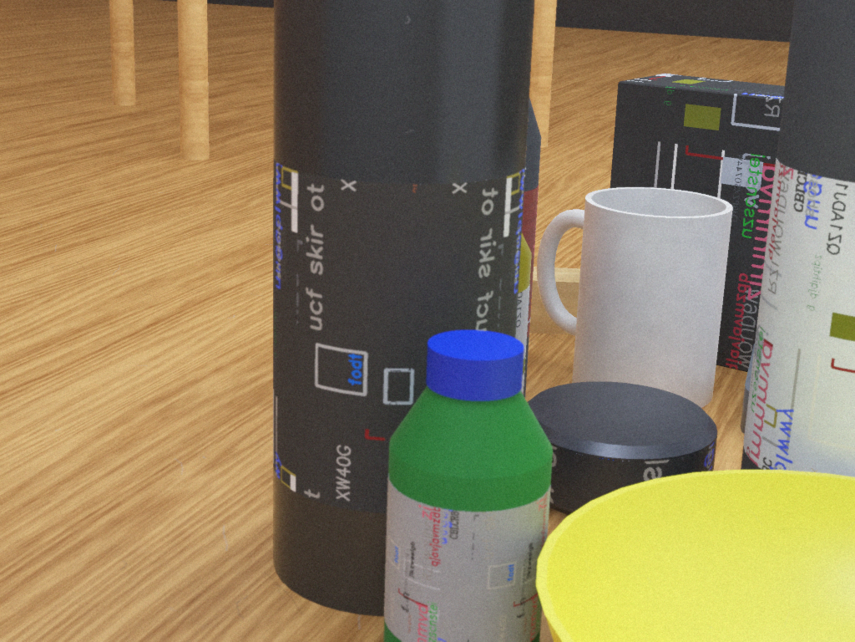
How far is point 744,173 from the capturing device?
706 mm

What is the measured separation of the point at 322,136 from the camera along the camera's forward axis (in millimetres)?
419

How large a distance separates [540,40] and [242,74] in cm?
70.3

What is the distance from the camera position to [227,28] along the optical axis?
8.940 feet

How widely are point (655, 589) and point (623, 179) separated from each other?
0.35 m

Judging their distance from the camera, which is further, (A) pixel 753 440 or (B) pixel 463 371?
(A) pixel 753 440

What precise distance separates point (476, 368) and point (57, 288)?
51.5 cm

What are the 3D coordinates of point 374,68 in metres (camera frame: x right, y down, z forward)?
(-0.016, -0.078, 0.407)

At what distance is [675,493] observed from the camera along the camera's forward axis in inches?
17.94

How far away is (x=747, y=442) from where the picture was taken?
1.679 feet

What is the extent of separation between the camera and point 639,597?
0.43 m

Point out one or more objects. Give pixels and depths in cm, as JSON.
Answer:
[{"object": "bottle", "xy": [467, 500], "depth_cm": 39.4}, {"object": "mug", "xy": [644, 287], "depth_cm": 64.5}]

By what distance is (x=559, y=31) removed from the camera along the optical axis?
2973mm

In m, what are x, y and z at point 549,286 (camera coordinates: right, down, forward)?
(0.068, -0.019, 0.725)

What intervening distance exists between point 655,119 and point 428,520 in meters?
0.39

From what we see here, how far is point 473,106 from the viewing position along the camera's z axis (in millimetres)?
416

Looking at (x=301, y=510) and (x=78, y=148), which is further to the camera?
(x=78, y=148)

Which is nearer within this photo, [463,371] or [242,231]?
[463,371]
